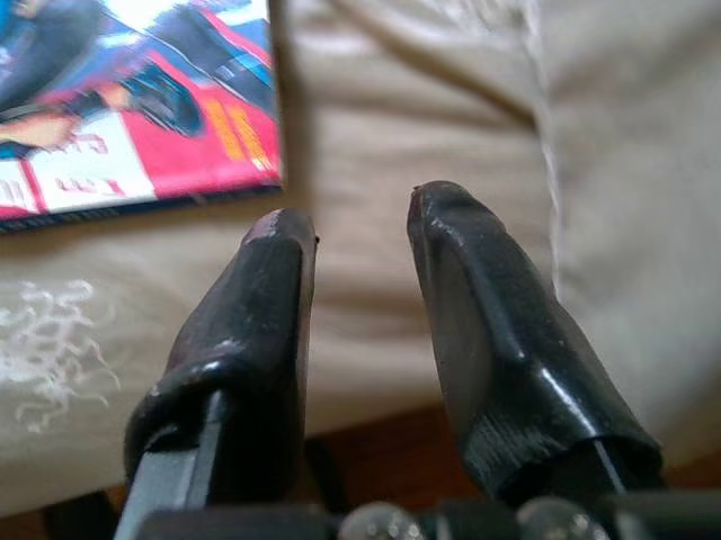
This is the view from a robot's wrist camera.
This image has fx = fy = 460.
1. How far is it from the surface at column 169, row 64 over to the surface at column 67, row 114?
4.7 cm
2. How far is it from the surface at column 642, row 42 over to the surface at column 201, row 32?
16.4 cm
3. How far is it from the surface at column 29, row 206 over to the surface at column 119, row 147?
4.3 cm
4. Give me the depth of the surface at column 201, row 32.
18.8 cm
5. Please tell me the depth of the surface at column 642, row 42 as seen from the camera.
13.4 cm
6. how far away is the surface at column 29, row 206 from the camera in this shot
18.1 cm
